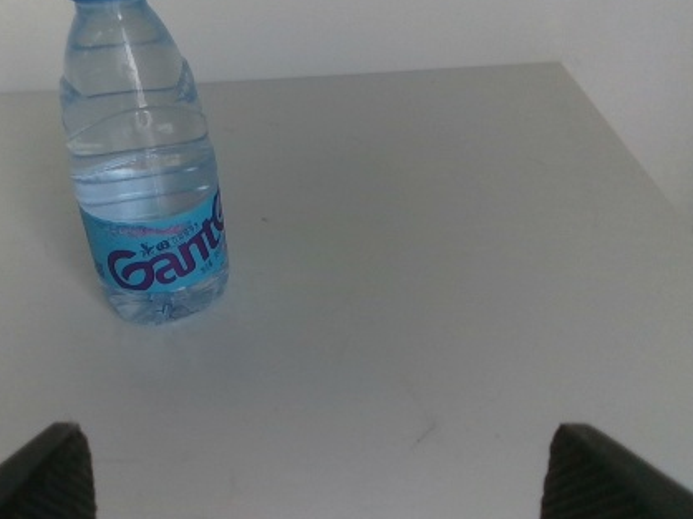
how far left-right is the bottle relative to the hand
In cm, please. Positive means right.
-6.8
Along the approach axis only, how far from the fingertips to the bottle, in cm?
21.6
